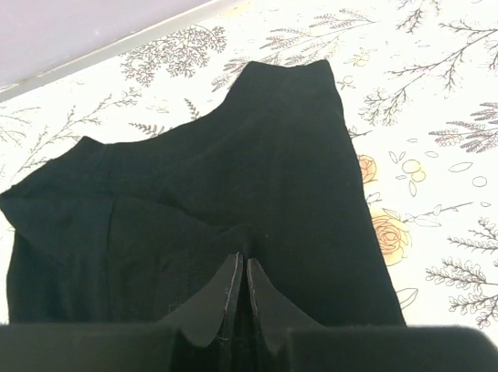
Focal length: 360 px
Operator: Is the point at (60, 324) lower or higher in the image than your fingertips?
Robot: lower
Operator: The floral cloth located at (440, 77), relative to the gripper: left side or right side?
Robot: right
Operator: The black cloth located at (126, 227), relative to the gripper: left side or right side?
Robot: left
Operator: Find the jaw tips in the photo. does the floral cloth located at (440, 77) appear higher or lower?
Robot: higher
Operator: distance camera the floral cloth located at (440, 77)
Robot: 19.3 cm
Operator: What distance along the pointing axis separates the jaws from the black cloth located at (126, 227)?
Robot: 5.1 cm
